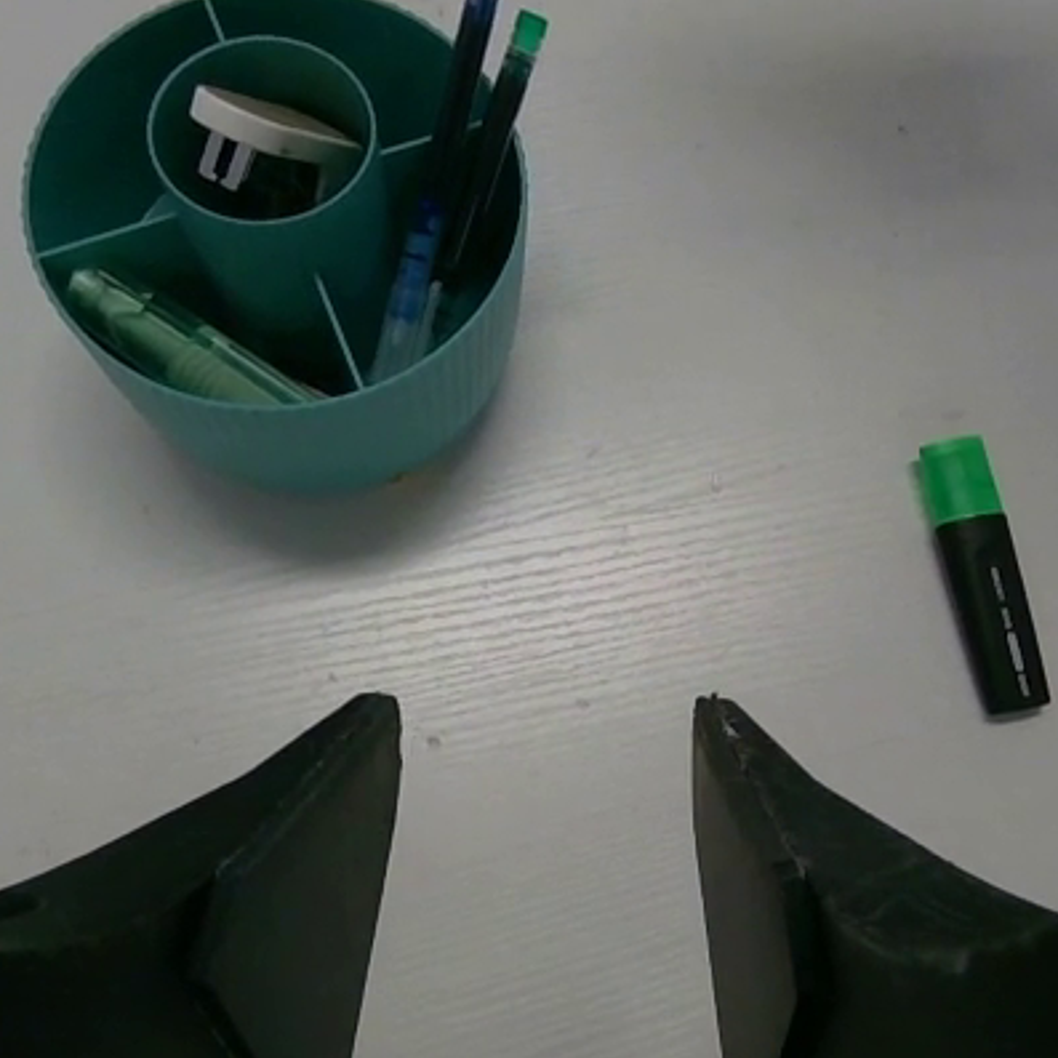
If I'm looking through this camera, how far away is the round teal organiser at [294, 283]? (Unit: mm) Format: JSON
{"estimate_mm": 306}
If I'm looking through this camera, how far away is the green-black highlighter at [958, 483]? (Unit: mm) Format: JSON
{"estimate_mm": 392}
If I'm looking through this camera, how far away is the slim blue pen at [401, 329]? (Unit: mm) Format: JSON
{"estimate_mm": 328}
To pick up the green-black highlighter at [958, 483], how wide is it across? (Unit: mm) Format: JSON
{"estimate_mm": 26}
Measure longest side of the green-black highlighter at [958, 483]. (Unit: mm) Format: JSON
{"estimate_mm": 105}
